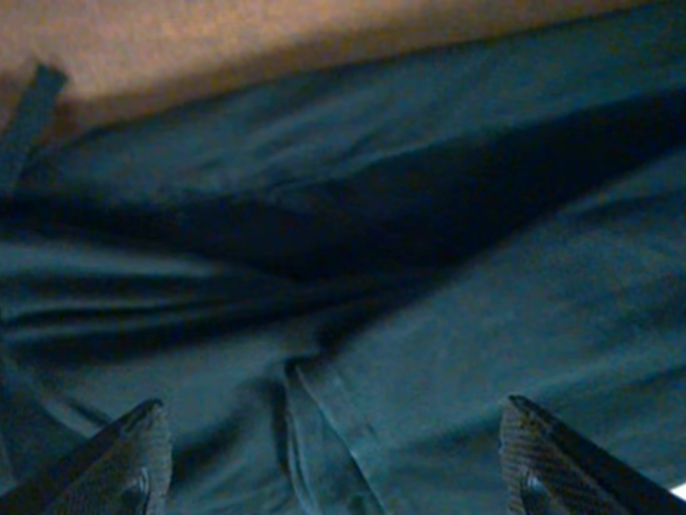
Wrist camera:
### Distance from the spot at pixel column 312, row 143 to the spot at pixel column 459, row 348 (meters)?
0.112 m

### From this vantage point, how far off is the spot at pixel column 250, row 301 (meters)?
0.210 m

### What depth does the camera see the spot at pixel column 53, row 404 at (meters)?
0.206 m

### camera to the spot at pixel column 312, row 143 distance pls
(in meters)
0.206 m

